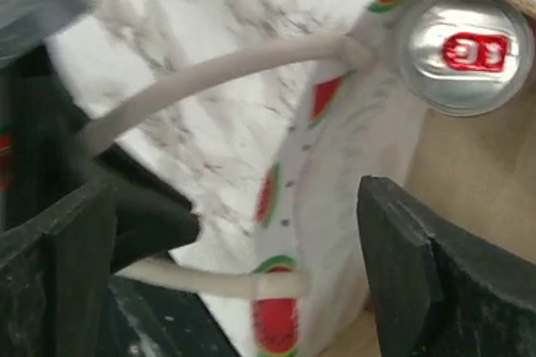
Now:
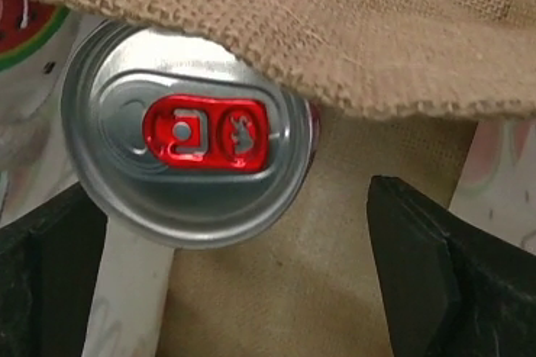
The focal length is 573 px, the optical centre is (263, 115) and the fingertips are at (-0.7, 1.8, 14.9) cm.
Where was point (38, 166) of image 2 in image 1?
[369, 78]
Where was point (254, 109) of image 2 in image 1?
[504, 41]
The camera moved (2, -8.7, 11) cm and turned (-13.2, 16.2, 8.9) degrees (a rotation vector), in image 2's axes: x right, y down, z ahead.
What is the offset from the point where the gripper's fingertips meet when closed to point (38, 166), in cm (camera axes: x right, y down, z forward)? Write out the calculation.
In image 1: (369, 78)
Lens distortion: small
Corrected for the turn = (369, 78) rotated by (13.2, -16.2, -8.9) degrees = (189, -62)
Shift in y = -62 - 166 = -228 px
Pixels from centre = -62 - 115 = -177 px
Depth = (focal length * move down - pixels from centre * move ahead) / shift = (573 * (-8.7) - (-177) * 11) / (-228) = (-4985.1 - (-1947)) / (-228) = -3038.1 / (-228) = 13.3 cm
Right of the camera = (x - centre x) * depth / focal length = (38 - 263) * 13.3 / 573 = -5.2 cm
Down from the camera = (y - centre y) * depth / focal length = (166 - 115) * 13.3 / 573 = 1.2 cm
Offset = (right, down, depth) - fingertips = (-5.2, 1.2, 13.3) - (-0.7, 1.8, 14.9) = (-4.5, -0.6, -1.6) cm
Between the fingers? maybe
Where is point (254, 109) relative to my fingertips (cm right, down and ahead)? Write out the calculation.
In image 1: (504, 41)
Lens distortion: small
Corrected for the turn = (504, 41) rotated by (13.2, -16.2, -8.9) degrees = (314, -114)
Shift in y = -114 - 109 = -223 px
Pixels from centre = -114 - 115 = -229 px
Depth = (focal length * move down - pixels from centre * move ahead) / shift = (573 * (-8.7) - (-229) * 11) / (-223) = (-4985.1 - (-2519)) / (-223) = -2466.1 / (-223) = 11.1 cm
Right of the camera = (x - centre x) * depth / focal length = (254 - 263) * 11.1 / 573 = -0.2 cm
Down from the camera = (y - centre y) * depth / focal length = (109 - 115) * 11.1 / 573 = -0.1 cm
Offset = (right, down, depth) - fingertips = (-0.2, -0.1, 11.1) - (-0.7, 1.8, 14.9) = (0.5, -1.9, -3.8) cm
Between the fingers? no
